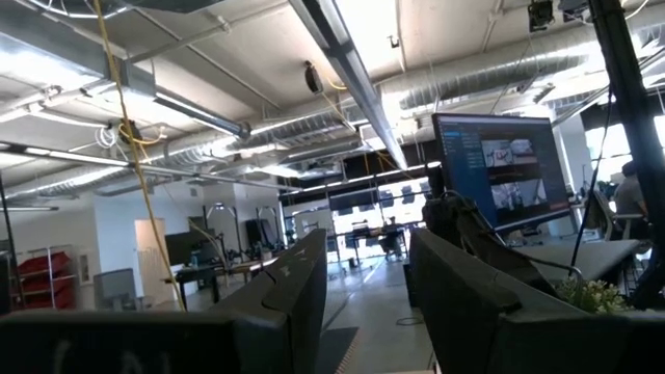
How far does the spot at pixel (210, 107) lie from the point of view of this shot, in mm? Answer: 4140 millimetres
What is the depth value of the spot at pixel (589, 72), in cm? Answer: 351.1 centimetres
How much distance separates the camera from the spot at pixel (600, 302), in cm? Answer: 49.4 centimetres
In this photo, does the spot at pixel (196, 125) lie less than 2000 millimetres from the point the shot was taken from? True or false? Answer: false
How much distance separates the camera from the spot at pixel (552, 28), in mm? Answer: 3327 millimetres
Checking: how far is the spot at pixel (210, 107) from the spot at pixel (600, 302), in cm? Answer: 429.6 centimetres
